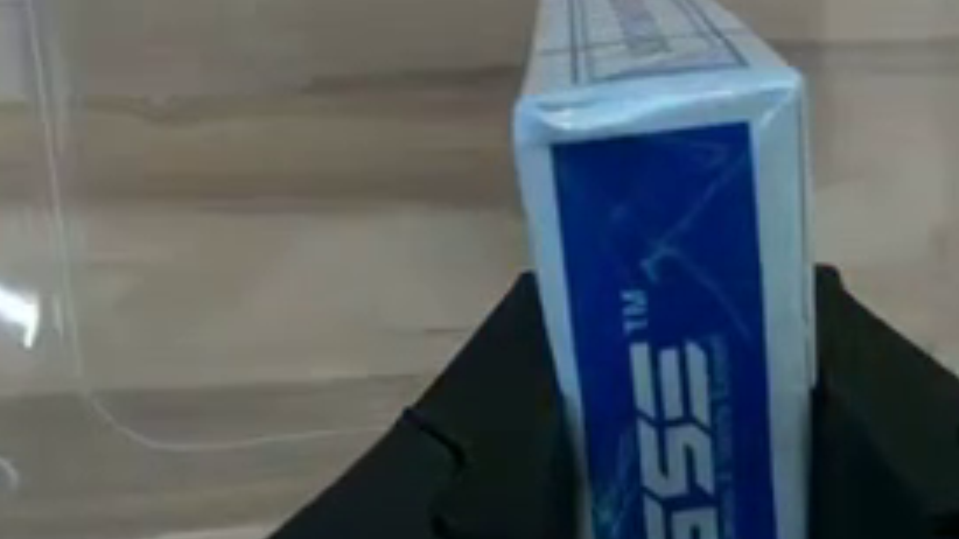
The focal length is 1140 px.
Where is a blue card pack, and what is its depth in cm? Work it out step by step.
Position in the image: (666, 236)
Edge pixels: (555, 358), (814, 345)
Size in the image = sqrt((814 - 555)^2 + (358 - 345)^2) = 259 px
Physical size: about 1.7 cm
Distance = focal length * physical size / size in the image = 1140 * 1.7 / 259 = 7.5 cm
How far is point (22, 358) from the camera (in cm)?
16.5
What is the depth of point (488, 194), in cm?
16.5
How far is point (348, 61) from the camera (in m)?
0.160
